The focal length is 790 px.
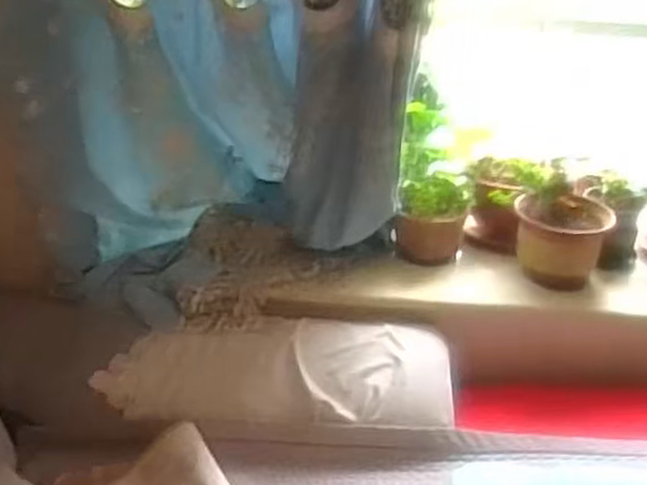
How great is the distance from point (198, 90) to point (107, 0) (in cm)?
29.3

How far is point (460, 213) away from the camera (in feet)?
5.880

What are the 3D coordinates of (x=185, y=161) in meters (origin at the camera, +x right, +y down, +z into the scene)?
(-0.305, -0.179, 1.762)

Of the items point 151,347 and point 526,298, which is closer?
point 151,347

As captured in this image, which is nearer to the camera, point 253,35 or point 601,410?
point 253,35

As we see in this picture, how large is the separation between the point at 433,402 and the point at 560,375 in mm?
368

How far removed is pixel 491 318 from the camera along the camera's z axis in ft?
5.914

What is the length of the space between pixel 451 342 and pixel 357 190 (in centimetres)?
47.9

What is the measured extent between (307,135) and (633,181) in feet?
2.784

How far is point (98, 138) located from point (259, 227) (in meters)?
0.420

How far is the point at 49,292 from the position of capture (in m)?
1.636

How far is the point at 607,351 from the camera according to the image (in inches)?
69.46

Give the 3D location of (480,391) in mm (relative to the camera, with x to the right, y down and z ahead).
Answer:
(356, 338, 1779)

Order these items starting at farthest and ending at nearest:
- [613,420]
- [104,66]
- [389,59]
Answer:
[613,420] → [104,66] → [389,59]

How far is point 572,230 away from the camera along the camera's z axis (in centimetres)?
174.1

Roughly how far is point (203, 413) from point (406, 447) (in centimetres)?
40.3

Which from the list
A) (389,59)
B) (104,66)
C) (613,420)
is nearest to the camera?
(389,59)

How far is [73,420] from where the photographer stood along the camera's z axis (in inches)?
61.20

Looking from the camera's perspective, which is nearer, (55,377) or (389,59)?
(389,59)

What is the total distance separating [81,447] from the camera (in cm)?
154.1

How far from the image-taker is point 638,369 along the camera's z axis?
5.533ft

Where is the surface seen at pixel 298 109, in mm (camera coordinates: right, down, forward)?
(-48, -261, 1552)

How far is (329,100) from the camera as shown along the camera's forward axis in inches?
58.87
